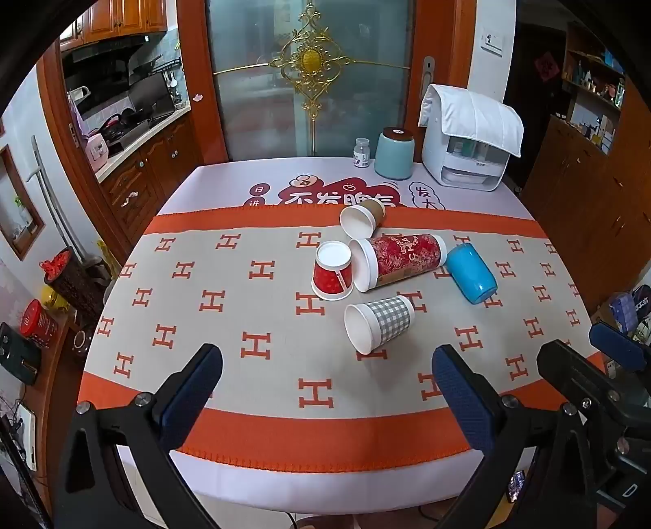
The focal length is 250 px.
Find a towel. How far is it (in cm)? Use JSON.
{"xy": [475, 119], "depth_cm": 46.1}
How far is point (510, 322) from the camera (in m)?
0.372
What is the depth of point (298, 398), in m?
0.310
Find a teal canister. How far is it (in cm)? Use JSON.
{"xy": [393, 152], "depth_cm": 59.7}
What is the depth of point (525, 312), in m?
0.382
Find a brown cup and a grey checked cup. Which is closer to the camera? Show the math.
Brown cup: at (361, 217), depth ≈ 46.1 cm
Grey checked cup: at (378, 323), depth ≈ 31.2 cm
Compare the depths: 31.2 < 46.1
Answer: grey checked cup
